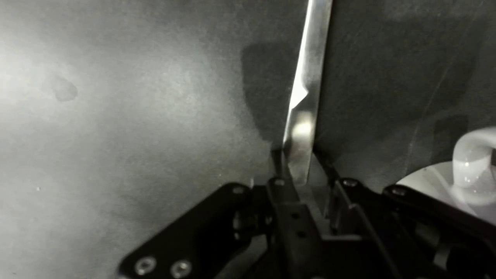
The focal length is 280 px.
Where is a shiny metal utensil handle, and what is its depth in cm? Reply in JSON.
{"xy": [305, 92], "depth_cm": 15.1}
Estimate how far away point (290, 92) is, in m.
0.153
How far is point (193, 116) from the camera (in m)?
0.163
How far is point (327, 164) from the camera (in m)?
0.148
